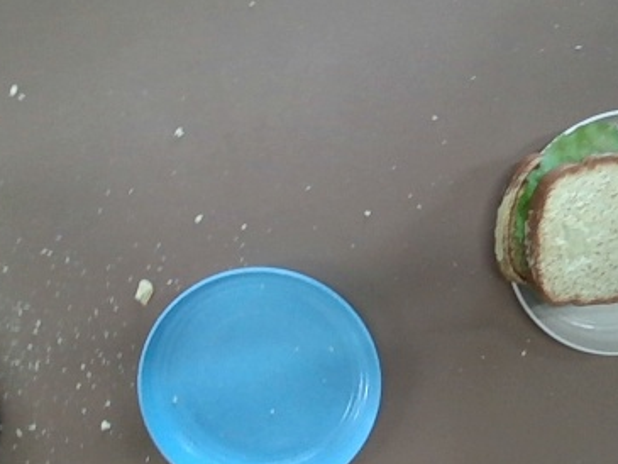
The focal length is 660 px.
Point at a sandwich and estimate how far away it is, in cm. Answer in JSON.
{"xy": [598, 214], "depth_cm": 45.9}
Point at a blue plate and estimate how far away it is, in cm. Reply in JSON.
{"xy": [259, 383], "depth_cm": 55.3}
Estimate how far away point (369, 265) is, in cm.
54.4
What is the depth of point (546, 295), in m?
0.473
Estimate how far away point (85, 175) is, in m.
0.521
